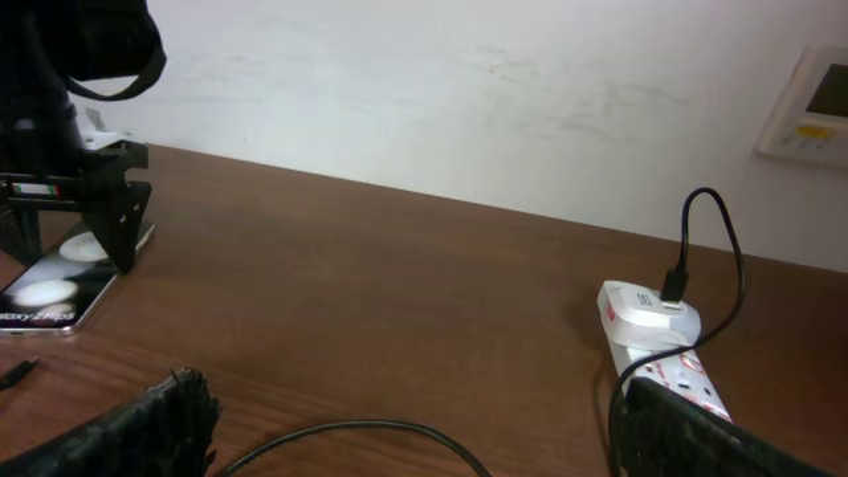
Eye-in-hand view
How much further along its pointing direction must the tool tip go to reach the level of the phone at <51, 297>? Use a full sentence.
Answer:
The fingertips would draw level with the phone at <51, 297> after a forward move of 21 cm.
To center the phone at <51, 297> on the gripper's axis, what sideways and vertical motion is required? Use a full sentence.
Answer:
The in-plane displacement from the gripper axis to the phone at <51, 297> amounts to 29 cm left and 11 cm down.
